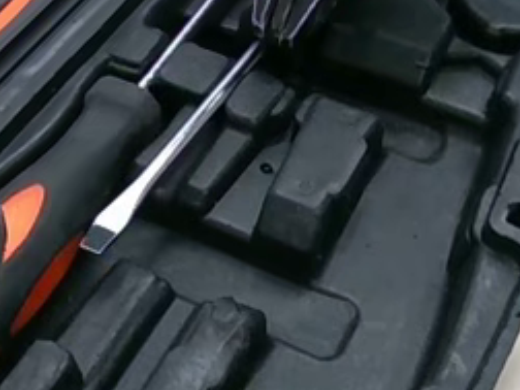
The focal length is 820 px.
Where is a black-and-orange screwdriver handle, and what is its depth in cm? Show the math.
Location: (54, 199)
Edges: (11, 185), (84, 232)
Size in the image = sqrt((84 - 11)^2 + (232 - 185)^2) = 87 px
Actual size: about 2.1 cm
Distance = focal length * actual size / size in the image = 820 * 2.1 / 87 = 19.8 cm
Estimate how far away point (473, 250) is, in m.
0.21
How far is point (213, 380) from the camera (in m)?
0.19
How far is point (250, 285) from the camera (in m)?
0.21
